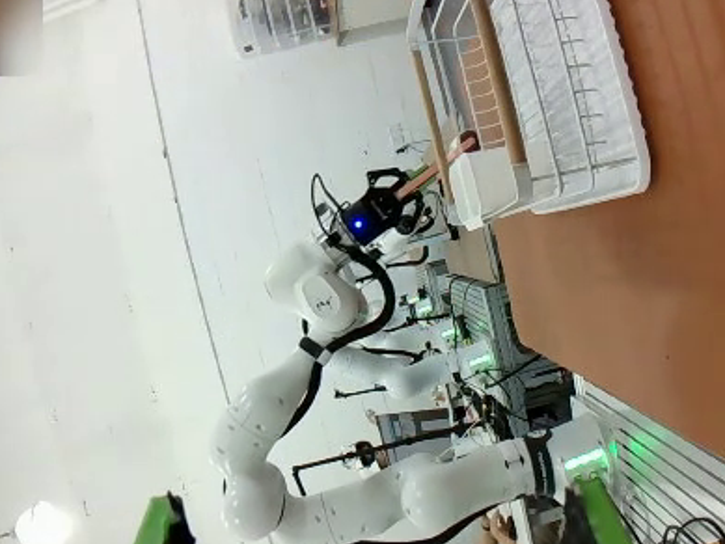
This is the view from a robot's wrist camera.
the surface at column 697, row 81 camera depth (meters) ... 0.47
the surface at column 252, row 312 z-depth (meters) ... 3.74
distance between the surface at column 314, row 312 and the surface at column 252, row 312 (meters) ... 2.71
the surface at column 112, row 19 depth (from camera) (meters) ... 3.58
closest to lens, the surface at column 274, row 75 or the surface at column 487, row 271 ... surface at column 487, row 271
